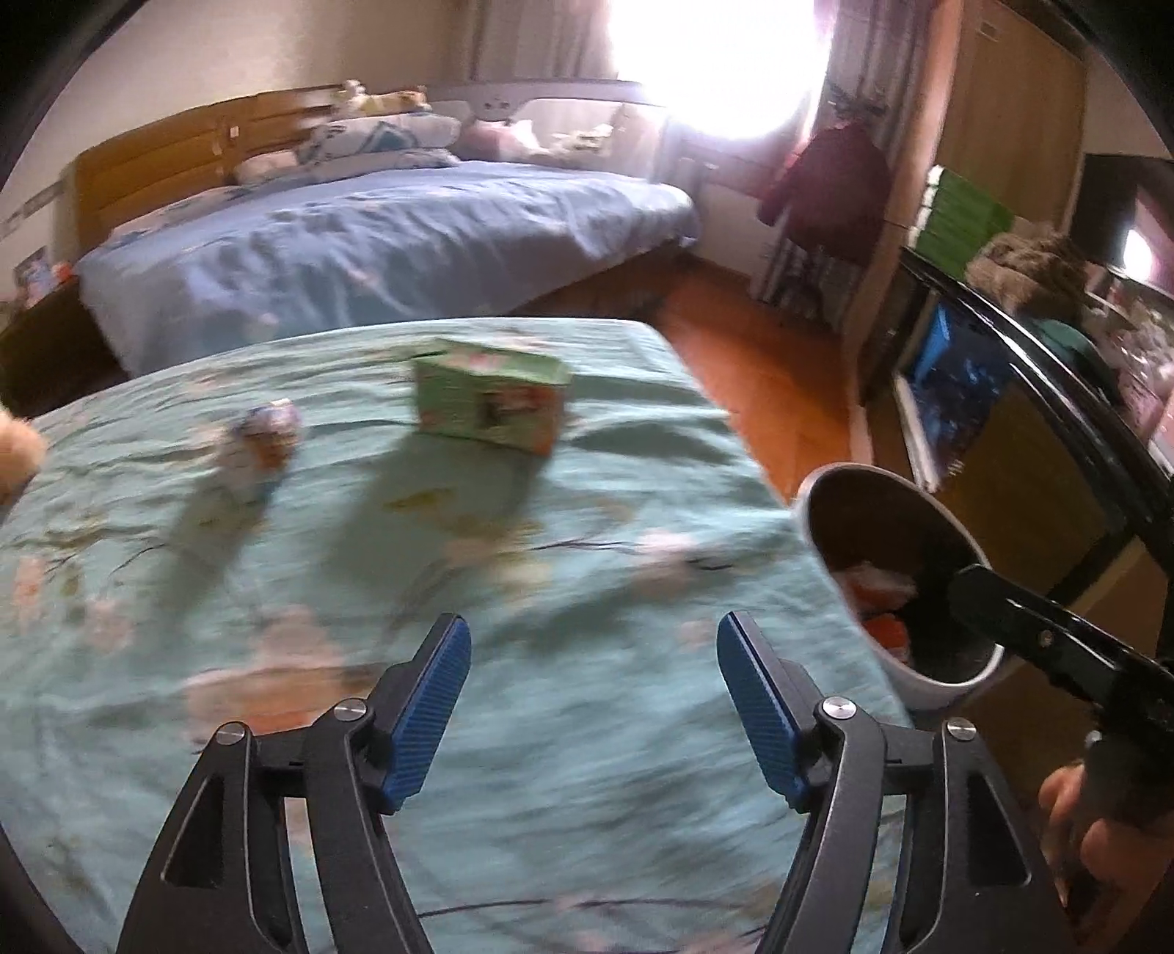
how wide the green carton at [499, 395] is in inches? Approx. 2.0 inches
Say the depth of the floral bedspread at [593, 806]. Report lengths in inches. Approx. 5.0 inches
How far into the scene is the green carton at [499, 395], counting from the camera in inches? Approx. 8.8 inches
